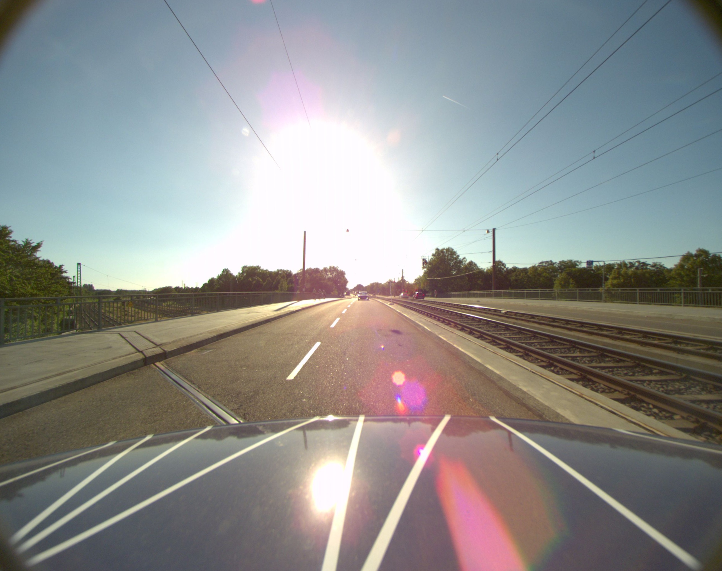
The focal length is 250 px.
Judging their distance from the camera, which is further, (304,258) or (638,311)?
(304,258)

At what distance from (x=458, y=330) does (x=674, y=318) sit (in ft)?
43.1

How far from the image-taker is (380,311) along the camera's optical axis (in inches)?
654

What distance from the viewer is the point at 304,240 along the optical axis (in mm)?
41635

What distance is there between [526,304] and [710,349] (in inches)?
804

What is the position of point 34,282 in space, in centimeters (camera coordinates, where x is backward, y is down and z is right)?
(-2302, -55, -2978)

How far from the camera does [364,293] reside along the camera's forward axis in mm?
40639

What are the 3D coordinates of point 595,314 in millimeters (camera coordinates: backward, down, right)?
(-15373, 1581, 14165)

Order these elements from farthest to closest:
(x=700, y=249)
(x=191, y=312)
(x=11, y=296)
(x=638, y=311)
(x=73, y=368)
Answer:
(x=700, y=249)
(x=11, y=296)
(x=638, y=311)
(x=191, y=312)
(x=73, y=368)

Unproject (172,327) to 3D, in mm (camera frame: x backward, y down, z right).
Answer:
(-10120, 1550, -7573)

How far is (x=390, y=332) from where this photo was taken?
359 inches

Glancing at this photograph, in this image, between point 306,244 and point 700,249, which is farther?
point 700,249

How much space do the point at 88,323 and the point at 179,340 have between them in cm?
382

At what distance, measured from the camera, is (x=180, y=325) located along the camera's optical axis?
10.5 metres

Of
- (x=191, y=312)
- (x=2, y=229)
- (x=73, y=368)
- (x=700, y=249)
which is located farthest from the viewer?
(x=700, y=249)

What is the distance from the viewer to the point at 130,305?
10010mm

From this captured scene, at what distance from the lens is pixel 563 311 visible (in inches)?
696

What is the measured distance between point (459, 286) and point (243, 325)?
69201mm

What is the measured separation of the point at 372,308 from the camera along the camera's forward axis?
20.3 m

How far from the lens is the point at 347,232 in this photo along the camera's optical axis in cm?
2608

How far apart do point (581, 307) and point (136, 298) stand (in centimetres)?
2640

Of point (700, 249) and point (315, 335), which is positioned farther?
point (700, 249)

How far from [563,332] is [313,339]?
8081 millimetres
